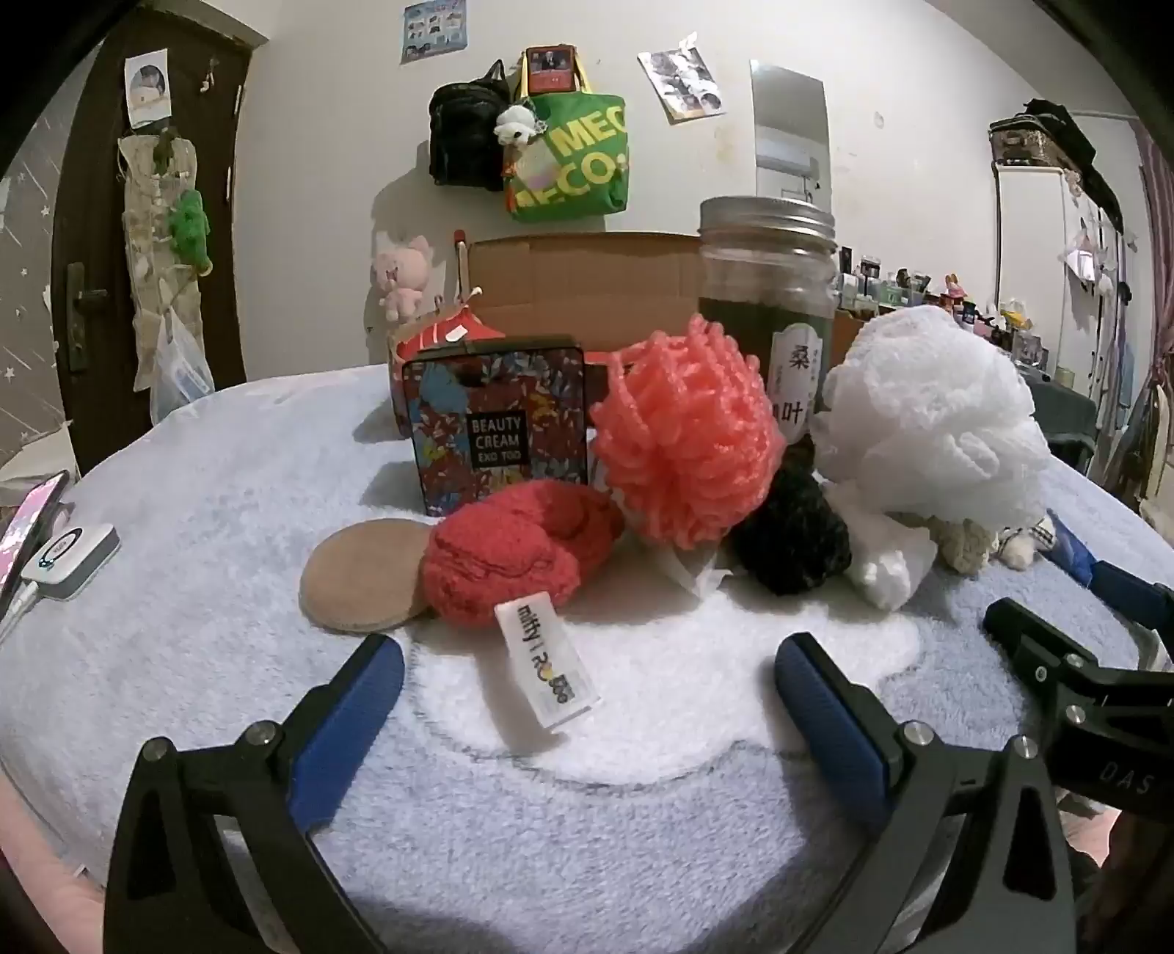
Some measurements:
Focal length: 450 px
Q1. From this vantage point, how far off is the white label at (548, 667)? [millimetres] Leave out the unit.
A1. 88

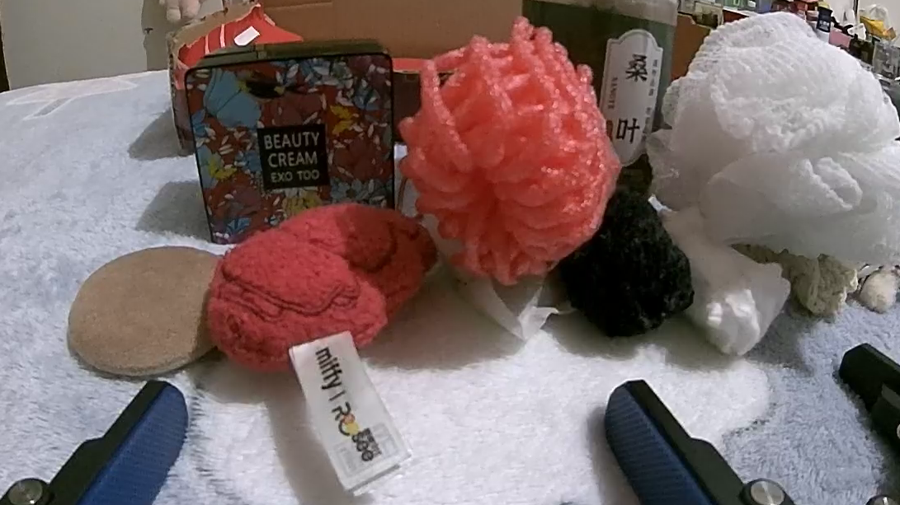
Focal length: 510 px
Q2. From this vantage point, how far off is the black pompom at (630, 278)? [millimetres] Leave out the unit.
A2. 118

